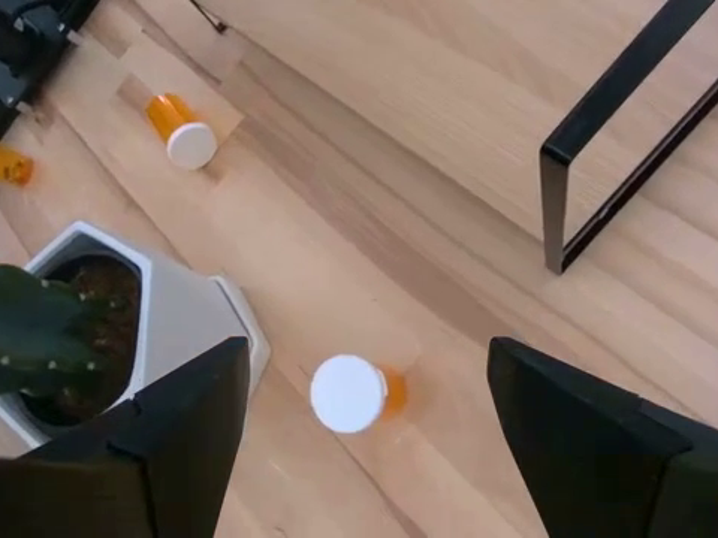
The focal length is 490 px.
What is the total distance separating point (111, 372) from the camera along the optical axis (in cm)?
27.1

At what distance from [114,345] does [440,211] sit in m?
0.237

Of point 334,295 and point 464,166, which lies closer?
point 464,166

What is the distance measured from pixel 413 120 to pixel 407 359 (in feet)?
0.543

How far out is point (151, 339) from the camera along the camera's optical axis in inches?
10.20

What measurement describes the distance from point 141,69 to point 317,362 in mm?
386

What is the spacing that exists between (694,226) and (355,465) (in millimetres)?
264

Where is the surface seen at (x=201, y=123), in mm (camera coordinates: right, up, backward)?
(-147, 136, -444)

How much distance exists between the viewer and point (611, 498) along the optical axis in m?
0.070

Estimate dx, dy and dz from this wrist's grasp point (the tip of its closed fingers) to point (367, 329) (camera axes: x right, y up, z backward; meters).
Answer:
(0.002, -0.025, -0.250)

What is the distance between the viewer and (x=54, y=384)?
0.844 feet

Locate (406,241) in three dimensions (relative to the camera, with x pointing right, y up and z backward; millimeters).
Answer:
(34, 20, -364)

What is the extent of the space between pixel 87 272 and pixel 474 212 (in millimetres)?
265

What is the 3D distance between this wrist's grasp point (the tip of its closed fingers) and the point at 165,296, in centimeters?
20.3

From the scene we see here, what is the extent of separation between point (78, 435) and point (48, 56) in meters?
0.661

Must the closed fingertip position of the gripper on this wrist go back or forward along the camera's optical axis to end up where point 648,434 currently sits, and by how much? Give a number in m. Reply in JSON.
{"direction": "back", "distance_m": 0.044}

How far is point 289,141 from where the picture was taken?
1.386ft

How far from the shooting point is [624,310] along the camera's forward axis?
0.306m

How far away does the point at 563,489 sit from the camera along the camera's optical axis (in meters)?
0.081

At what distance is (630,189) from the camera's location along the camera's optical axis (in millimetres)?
314

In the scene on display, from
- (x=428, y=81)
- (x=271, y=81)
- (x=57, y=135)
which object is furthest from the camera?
(x=57, y=135)

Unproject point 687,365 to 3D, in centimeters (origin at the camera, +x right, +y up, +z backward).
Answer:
(18.8, -5.5, -28.9)

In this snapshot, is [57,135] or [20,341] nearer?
[20,341]

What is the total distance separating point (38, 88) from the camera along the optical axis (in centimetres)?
57.7

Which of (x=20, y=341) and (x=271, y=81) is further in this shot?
(x=271, y=81)

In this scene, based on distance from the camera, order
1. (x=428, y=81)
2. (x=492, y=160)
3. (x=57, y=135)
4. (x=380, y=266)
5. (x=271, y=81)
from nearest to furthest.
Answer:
1. (x=492, y=160)
2. (x=428, y=81)
3. (x=380, y=266)
4. (x=271, y=81)
5. (x=57, y=135)

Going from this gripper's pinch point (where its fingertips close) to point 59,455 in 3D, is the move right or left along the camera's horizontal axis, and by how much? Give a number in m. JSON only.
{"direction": "left", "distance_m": 0.039}
